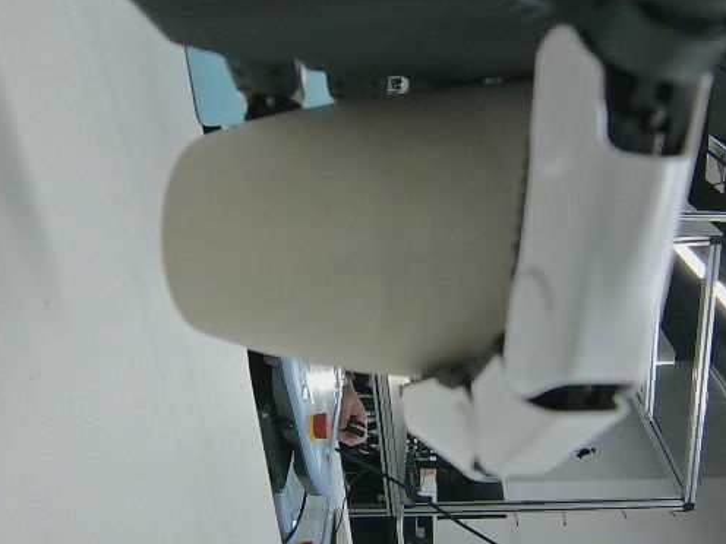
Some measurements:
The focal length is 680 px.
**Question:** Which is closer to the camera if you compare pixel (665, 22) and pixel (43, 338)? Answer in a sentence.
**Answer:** Pixel (665, 22) sits closer.

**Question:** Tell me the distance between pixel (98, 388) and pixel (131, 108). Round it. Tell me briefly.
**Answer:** Roughly 16 centimetres.

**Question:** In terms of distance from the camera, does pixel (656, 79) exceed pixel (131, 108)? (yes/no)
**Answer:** No.

